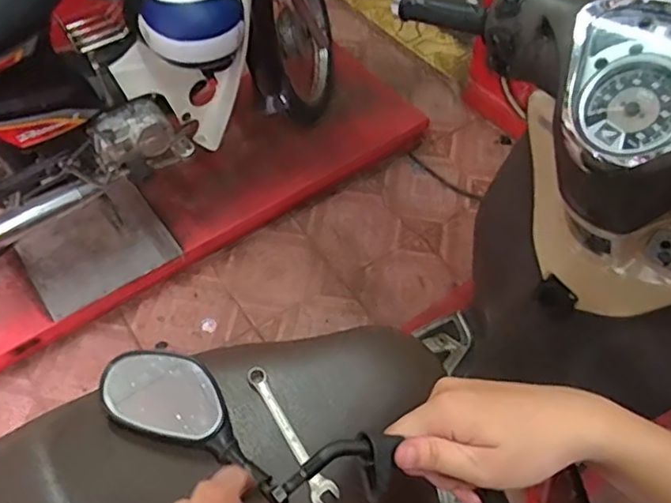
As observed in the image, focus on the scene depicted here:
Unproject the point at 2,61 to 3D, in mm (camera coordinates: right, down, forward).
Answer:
(-703, -398, 1289)

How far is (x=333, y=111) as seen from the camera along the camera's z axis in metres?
2.093

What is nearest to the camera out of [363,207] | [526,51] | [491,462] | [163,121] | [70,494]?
[491,462]

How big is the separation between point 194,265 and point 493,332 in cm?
100.6

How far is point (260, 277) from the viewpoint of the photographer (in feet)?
6.045

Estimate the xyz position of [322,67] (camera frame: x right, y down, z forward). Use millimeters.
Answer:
(-48, -613, 2071)

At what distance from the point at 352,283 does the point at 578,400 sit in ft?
4.807

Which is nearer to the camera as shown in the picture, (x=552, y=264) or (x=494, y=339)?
(x=552, y=264)

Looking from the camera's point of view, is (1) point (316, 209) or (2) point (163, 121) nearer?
(2) point (163, 121)

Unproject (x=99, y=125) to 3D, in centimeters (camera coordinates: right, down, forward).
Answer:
(-60.0, -31.9, 155.1)

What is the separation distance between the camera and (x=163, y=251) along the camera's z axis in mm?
1784

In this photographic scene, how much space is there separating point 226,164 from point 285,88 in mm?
340

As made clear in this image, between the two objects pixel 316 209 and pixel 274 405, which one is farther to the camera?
pixel 316 209

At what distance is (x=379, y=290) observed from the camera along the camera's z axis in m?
1.865

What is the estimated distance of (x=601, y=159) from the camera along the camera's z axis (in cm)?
62.0

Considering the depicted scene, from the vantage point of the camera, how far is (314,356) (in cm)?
73.2

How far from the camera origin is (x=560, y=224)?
2.768 ft

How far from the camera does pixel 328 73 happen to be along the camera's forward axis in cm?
212.0

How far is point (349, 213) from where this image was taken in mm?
1954

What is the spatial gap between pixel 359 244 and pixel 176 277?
0.568 meters

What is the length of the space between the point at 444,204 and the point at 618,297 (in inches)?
47.68

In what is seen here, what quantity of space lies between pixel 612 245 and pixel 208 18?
105.1cm

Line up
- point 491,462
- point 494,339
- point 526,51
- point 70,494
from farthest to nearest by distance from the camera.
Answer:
point 494,339
point 526,51
point 70,494
point 491,462
